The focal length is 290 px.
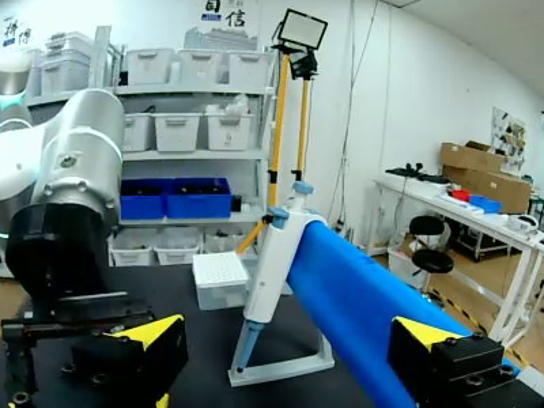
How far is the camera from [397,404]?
115 mm

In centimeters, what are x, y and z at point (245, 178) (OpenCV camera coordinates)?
(-22.2, -21.1, 238.6)

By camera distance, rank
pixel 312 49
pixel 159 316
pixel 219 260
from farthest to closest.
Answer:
pixel 312 49, pixel 219 260, pixel 159 316

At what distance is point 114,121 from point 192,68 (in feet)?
5.050

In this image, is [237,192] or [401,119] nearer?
[237,192]

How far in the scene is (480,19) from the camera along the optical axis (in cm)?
191.7

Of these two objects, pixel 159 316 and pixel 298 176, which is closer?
pixel 159 316

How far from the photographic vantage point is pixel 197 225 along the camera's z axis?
2141mm

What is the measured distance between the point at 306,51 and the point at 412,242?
1.634 meters

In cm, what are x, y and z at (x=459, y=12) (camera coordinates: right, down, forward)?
(185.9, -201.7, 198.4)

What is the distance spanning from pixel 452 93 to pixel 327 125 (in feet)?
5.801

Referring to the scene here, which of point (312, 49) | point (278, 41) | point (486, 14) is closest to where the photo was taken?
point (278, 41)

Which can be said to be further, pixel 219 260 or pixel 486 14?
pixel 486 14

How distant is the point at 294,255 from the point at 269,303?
5.5 centimetres

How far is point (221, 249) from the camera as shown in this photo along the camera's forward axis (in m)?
2.028

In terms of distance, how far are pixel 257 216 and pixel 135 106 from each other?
1258 millimetres

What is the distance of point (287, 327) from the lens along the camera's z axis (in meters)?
0.497

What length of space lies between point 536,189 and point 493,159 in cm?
193.4

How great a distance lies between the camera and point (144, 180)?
2.137 meters

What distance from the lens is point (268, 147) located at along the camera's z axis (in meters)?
2.247

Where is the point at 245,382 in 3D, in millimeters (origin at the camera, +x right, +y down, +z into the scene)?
(-42, 258, 357)

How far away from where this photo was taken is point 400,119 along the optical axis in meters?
2.656

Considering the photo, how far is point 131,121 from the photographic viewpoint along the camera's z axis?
150.9 cm
